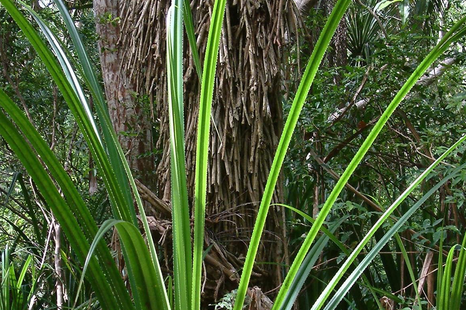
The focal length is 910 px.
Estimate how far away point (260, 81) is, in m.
3.022
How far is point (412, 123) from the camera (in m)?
3.866
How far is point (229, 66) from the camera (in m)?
3.003
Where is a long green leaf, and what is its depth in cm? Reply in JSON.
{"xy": [202, 144], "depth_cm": 221.5}
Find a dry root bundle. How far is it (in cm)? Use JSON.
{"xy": [244, 37], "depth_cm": 307.0}
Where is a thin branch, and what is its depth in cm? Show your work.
Location: (420, 84)
Opposite edges: (327, 119), (458, 59)
Size in the image = sqrt((458 - 327)**2 + (119 - 59)**2) = 144 px
Physical size ~ 66.0 cm
Depth = focal length * physical size / size in the image = 910 * 66.0 / 144 = 417.1 cm
